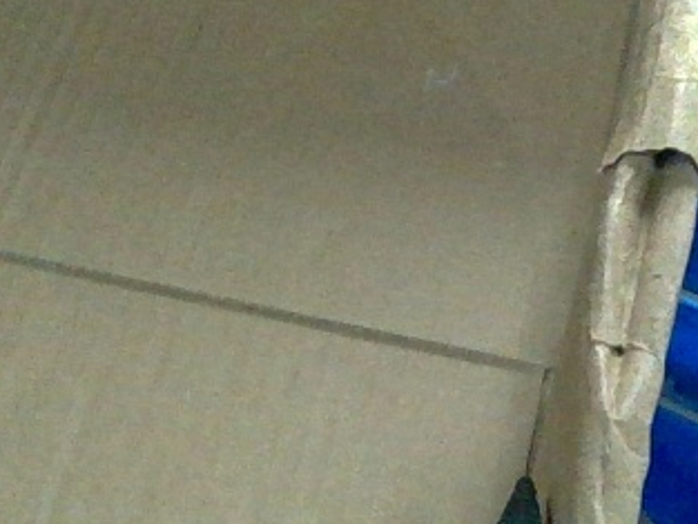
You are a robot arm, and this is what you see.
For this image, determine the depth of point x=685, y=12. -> approx. 92 mm
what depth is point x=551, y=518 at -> approx. 90 mm
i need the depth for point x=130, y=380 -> approx. 280 mm
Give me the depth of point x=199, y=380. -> approx. 277 mm
